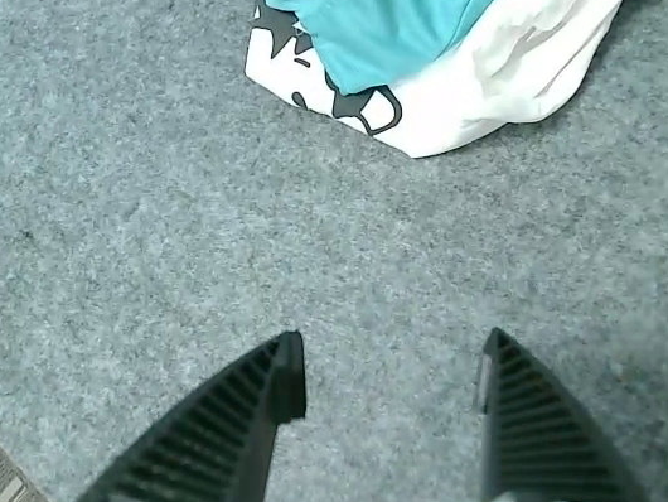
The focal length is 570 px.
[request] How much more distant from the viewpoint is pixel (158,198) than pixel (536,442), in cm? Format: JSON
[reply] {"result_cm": 19.3}
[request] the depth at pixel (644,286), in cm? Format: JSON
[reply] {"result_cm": 22.6}
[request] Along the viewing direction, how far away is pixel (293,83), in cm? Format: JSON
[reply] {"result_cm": 26.8}
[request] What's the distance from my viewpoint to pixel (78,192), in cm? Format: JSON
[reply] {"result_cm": 29.8}
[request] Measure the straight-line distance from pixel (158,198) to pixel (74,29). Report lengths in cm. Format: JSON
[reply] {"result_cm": 12.5}
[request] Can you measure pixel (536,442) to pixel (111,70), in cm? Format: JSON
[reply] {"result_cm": 30.1}
